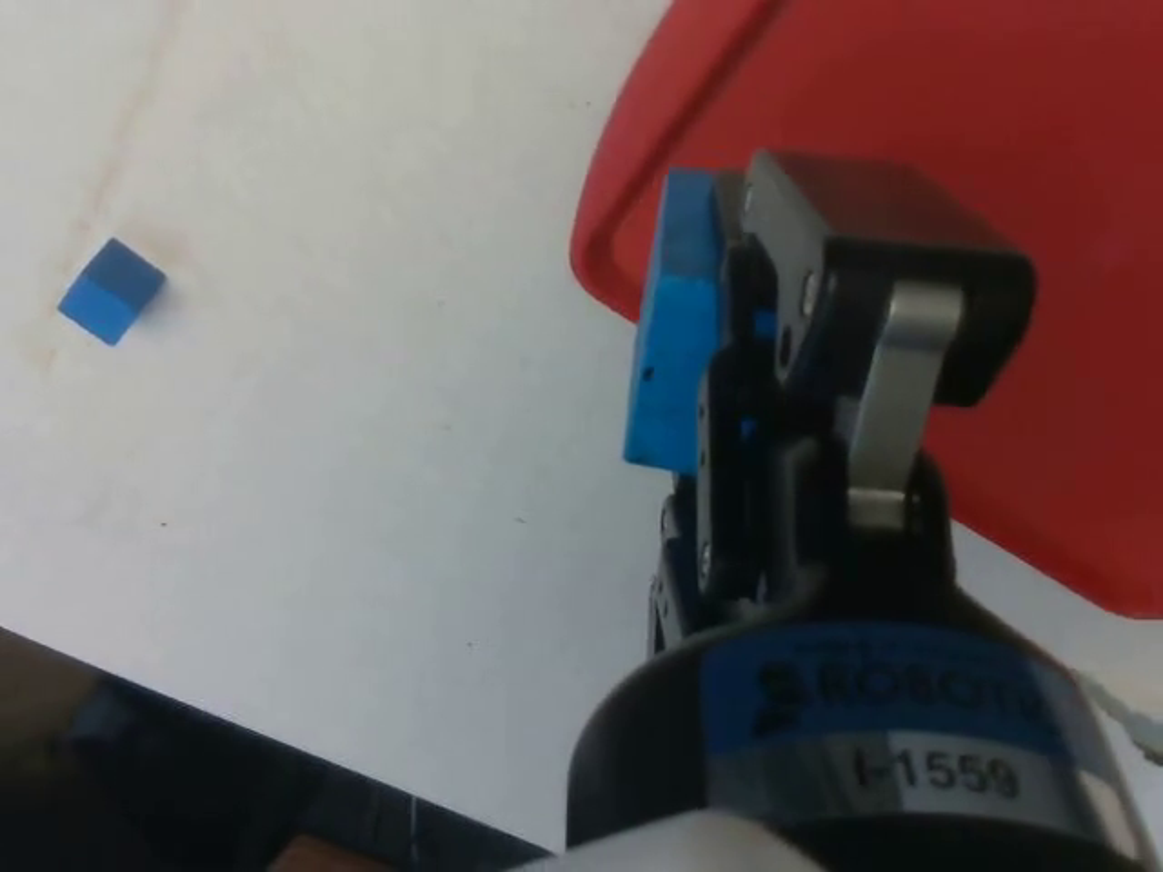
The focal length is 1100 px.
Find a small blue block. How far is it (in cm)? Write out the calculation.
Position in the image: (119, 282)
Opposite edges: (84, 327), (140, 256)
Apparent size = sqrt((140 - 84)^2 + (327 - 256)^2) = 90 px
Actual size ≈ 4.0 cm
Depth = focal length * actual size / apparent size = 1100 * 4.0 / 90 = 48.9 cm
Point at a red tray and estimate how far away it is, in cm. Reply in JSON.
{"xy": [1020, 100], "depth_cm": 40.0}
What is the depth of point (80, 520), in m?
0.627
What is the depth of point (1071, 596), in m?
0.564
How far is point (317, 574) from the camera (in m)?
0.634
